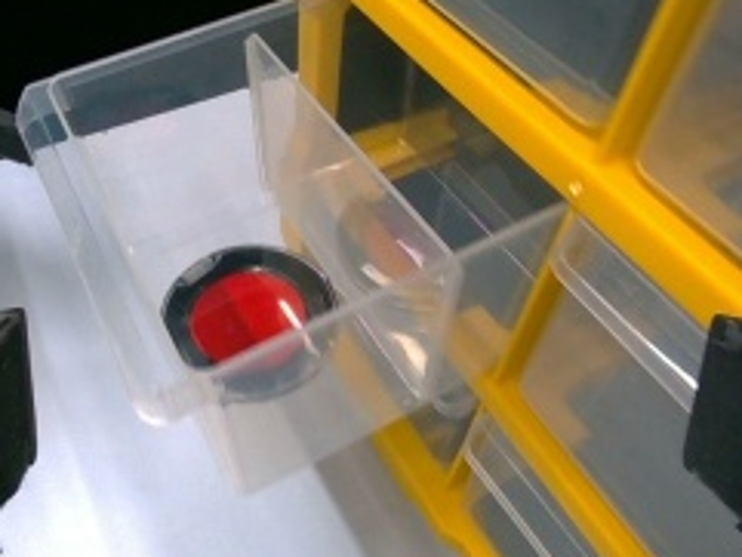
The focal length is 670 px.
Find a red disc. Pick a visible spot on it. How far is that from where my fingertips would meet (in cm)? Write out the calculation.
Where the fingertips would meet: pixel (343, 331), depth ≈ 11.2 cm
Red disc: pixel (250, 306), depth ≈ 23.3 cm
Forward = object depth - fingertip depth = 23.3 - 11.2 = 12.1 cm
Right of the fingertips ≈ -2.3 cm
Down from the fingertips ≈ 0.0 cm
Straight-line distance = sqrt(forward^2 + right^2 + down^2) = sqrt(12.1^2 + (-2.3)^2 + 0.0^2) = 12.3 cm
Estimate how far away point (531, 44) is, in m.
0.157
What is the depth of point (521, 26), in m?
0.158
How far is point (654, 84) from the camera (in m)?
0.133
